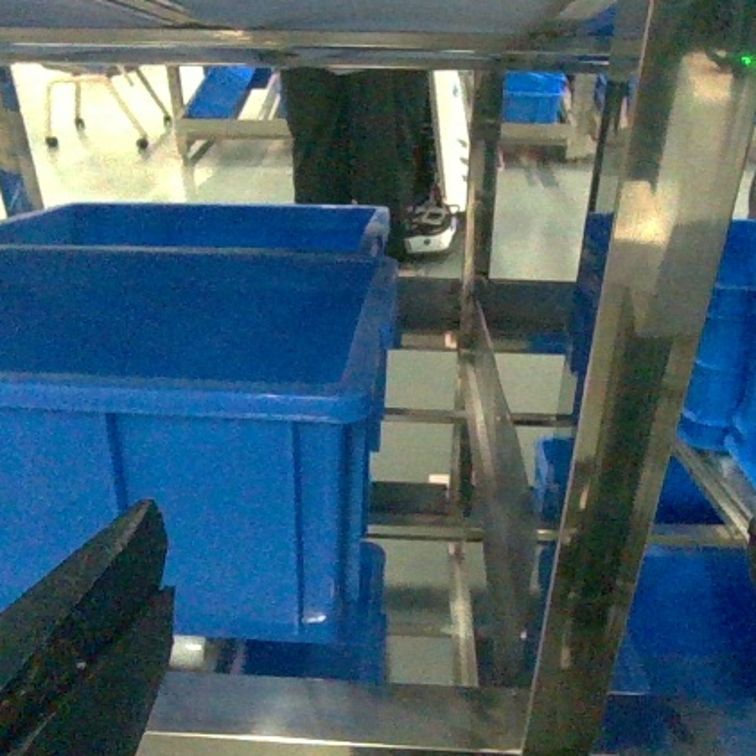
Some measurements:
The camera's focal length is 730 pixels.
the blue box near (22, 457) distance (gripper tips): 14.7 inches
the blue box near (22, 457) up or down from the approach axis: down
